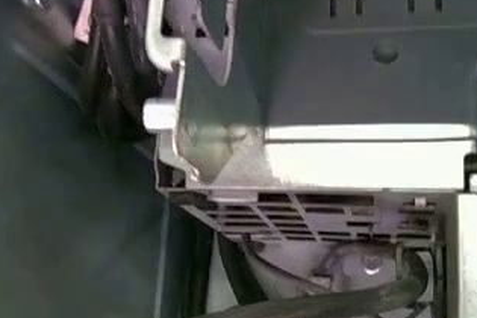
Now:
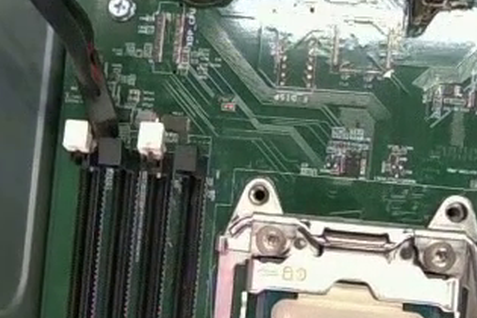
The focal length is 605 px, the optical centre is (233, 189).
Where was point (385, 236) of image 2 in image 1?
out of view
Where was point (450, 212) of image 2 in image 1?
out of view
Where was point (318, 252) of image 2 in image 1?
out of view
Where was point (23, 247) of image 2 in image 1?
out of view
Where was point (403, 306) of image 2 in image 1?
out of view
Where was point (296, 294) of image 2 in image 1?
out of view
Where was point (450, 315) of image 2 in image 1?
out of view
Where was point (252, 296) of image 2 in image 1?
out of view
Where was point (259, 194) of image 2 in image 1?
out of view
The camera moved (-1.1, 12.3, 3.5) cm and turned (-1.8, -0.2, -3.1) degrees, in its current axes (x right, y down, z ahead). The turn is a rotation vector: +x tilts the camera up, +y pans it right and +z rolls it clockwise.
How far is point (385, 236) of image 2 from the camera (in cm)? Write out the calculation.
Same point in image 1: out of view, so can't triangulate
Depth by eye ≈ 16.5 cm
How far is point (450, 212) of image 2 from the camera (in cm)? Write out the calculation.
Same point in image 1: out of view, so can't triangulate
Depth by eye ≈ 17.0 cm
